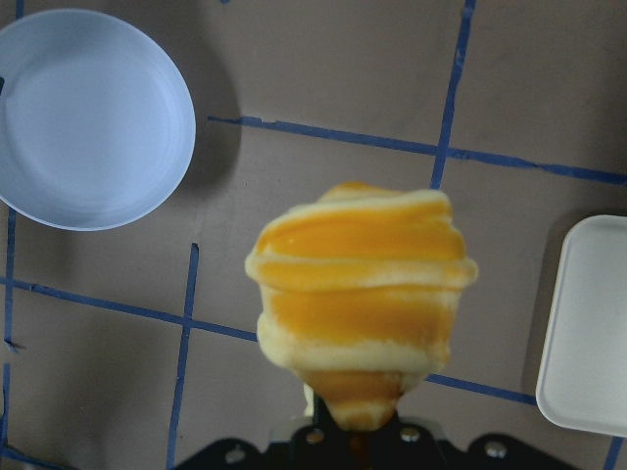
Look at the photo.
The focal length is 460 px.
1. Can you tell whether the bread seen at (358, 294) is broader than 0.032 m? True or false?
True
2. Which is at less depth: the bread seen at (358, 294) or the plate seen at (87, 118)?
The bread
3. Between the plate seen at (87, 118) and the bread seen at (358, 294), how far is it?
19.5 in
